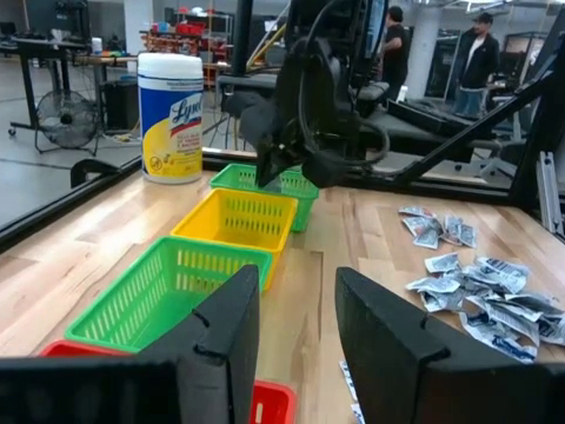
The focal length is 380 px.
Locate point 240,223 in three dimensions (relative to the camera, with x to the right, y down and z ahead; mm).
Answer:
(-57, 15, 510)

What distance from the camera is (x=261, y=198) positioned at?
0.497 meters

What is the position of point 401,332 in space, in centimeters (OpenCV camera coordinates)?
(2.2, 2.2, 7.0)

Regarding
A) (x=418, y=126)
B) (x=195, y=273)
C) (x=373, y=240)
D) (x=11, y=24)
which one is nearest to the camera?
(x=195, y=273)

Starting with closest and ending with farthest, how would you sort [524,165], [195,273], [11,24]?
[195,273] < [524,165] < [11,24]

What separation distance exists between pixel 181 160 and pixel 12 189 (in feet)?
7.039

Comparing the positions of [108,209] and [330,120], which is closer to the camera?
[330,120]

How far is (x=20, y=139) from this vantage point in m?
3.121

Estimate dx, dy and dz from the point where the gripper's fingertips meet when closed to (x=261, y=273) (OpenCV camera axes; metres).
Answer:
(-0.024, 0.035, 0.228)

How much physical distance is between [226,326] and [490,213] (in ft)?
2.384

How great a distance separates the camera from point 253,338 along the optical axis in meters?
0.089

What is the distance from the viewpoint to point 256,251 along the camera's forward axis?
36.0 cm

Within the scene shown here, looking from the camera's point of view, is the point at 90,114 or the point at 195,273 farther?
the point at 90,114

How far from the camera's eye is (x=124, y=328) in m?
0.302

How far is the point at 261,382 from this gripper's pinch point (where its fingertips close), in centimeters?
13.1

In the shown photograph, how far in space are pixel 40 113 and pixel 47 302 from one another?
3.364m

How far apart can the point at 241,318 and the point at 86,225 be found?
1.624 feet

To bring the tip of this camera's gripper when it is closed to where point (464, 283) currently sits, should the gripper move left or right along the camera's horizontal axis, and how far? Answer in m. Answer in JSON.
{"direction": "right", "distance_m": 0.202}

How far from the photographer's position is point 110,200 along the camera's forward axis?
577mm

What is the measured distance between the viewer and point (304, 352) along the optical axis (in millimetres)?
331

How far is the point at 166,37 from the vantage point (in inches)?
135.71

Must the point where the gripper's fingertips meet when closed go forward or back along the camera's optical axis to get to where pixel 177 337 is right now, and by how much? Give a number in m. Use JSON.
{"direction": "back", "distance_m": 0.045}

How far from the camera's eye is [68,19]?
3182 mm

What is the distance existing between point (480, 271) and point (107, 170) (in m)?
0.581

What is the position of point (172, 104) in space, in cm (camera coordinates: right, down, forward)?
(-17.9, -17.4, 61.1)

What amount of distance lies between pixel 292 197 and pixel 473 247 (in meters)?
0.276

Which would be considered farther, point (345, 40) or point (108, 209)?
point (108, 209)
